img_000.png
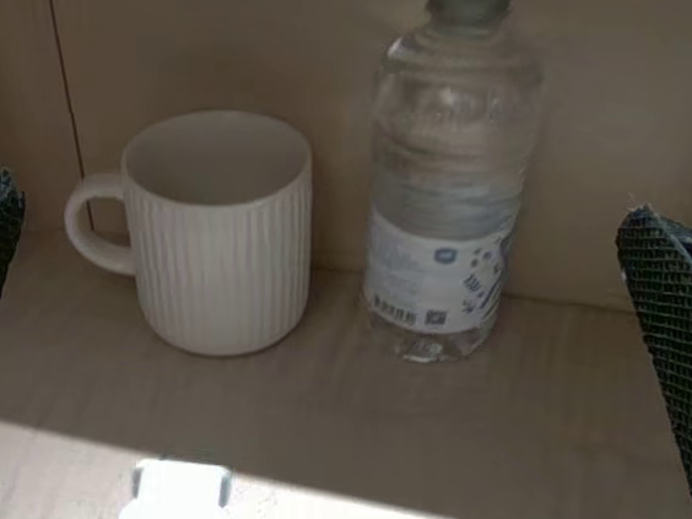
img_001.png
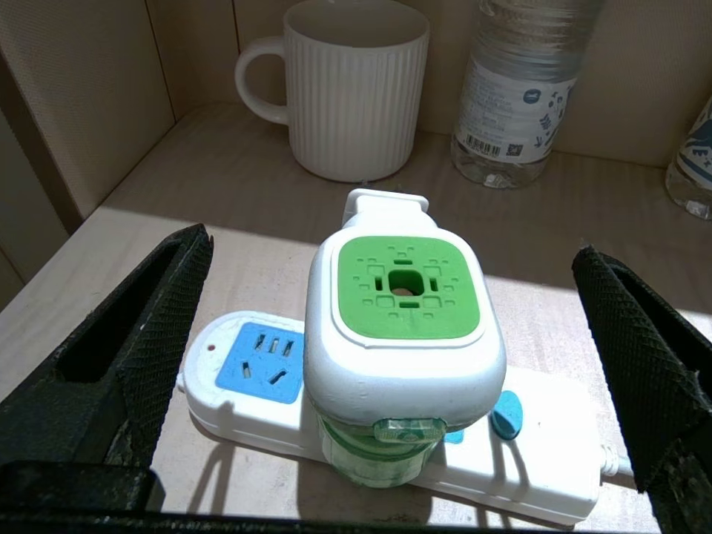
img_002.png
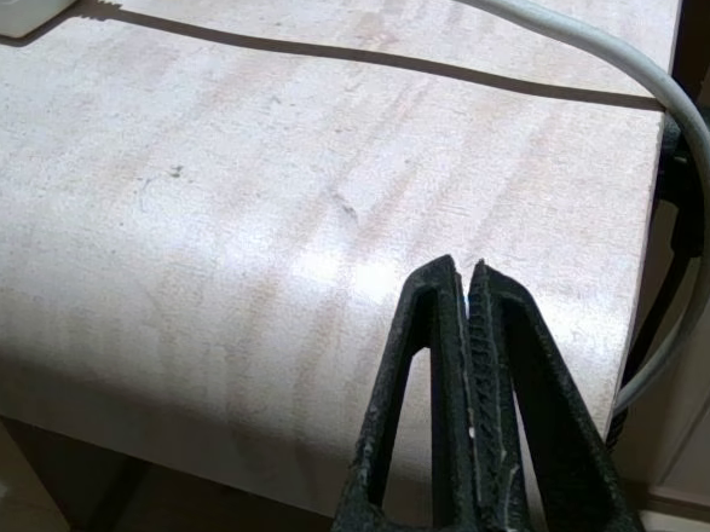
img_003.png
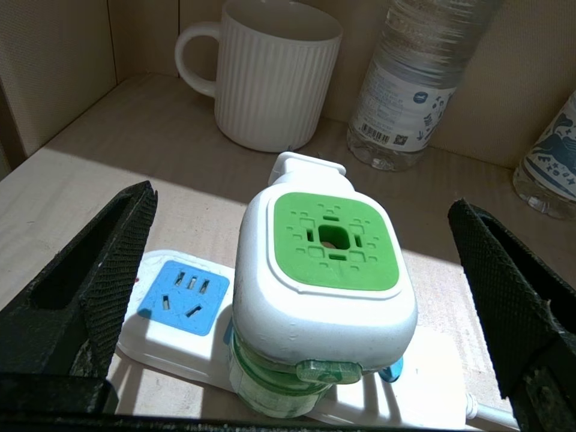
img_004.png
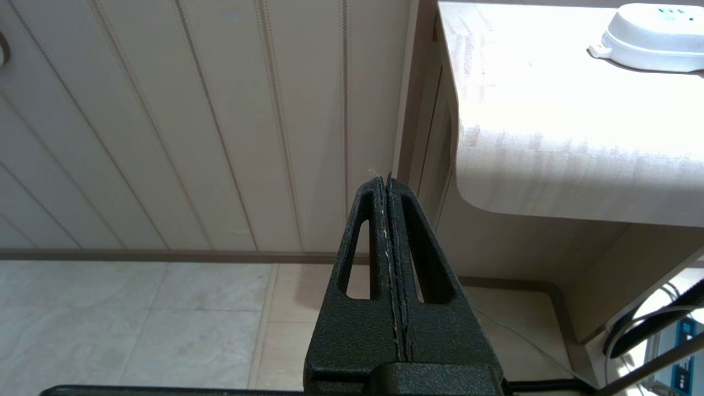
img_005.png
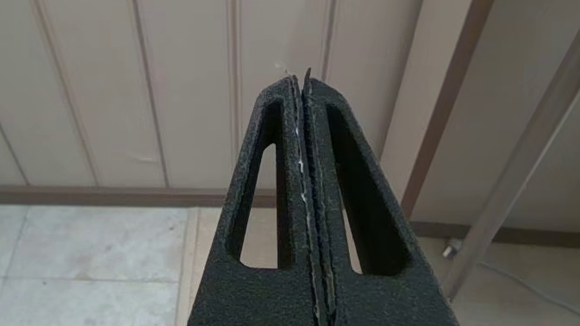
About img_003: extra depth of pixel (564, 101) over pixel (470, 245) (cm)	20.8
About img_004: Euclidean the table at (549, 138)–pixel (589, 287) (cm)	73.7
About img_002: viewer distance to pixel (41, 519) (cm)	94.9
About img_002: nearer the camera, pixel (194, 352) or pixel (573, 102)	pixel (194, 352)
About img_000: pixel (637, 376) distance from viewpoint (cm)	39.2
